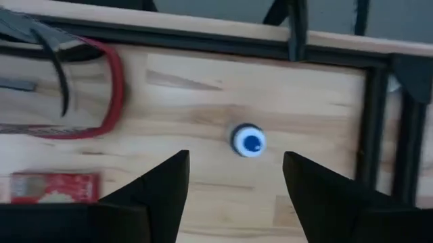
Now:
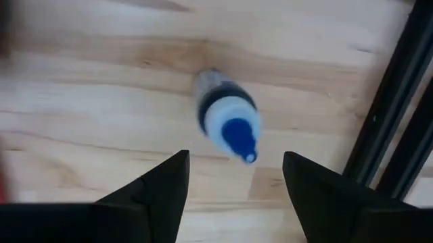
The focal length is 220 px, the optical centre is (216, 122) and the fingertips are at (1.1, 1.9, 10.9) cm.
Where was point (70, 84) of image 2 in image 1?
[150, 136]
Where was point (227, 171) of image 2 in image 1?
[253, 199]
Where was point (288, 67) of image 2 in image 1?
[288, 118]
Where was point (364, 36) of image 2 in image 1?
[337, 95]
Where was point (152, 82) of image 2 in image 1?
[198, 132]
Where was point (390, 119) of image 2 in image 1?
[373, 151]
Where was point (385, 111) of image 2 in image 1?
[368, 145]
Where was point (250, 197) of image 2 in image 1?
[274, 224]
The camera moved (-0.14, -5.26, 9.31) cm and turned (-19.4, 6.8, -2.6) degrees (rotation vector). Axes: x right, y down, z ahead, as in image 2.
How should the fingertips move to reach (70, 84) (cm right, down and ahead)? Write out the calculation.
Match in image 1: (150, 136)
Lens distortion: small
With the camera's turn undone = (150, 136) rotated by (19.4, -6.8, 2.6) degrees = (118, 55)
Shift in x = 118 - 70 = 48 px
Pixels from centre = 118 - 216 = -98 px
Depth = (focal length * move right - pixels from centre * move ahead) / shift = (220 * (-0.14) - (-98) * 9.31) / 48 = (-30.8 - (-912.38)) / 48 = 881.58 / 48 = 18.4 cm
Right of the camera ≈ -12.4 cm
Down from the camera ≈ -3.2 cm
Offset = (right, down, depth) - fingertips = (-12.4, -3.2, 18.4) - (1.1, 1.9, 10.9) = (-13.5, -5.1, 7.5) cm
Between the fingers? no
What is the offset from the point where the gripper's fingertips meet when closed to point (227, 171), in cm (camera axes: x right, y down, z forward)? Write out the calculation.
Match in image 1: (253, 199)
Lens distortion: small
With the camera's turn undone = (253, 199) rotated by (19.4, -6.8, 2.6) degrees = (223, 122)
Shift in y = 122 - 171 = -49 px
Pixels from centre = 122 - 122 = 0 px
Depth = (focal length * move down - pixels from centre * move ahead) / shift = (220 * (-5.26) - 0 * 9.31) / (-49) = (-1157.2 - 0) / (-49) = -1157.2 / (-49) = 23.6 cm
Right of the camera = (x - centre x) * depth / focal length = (227 - 216) * 23.6 / 220 = 1.2 cm
Down from the camera = (y - centre y) * depth / focal length = (171 - 122) * 23.6 / 220 = 5.3 cm
Offset = (right, down, depth) - fingertips = (1.2, 5.3, 23.6) - (1.1, 1.9, 10.9) = (0.1, 3.4, 12.7) cm
Between the fingers? no
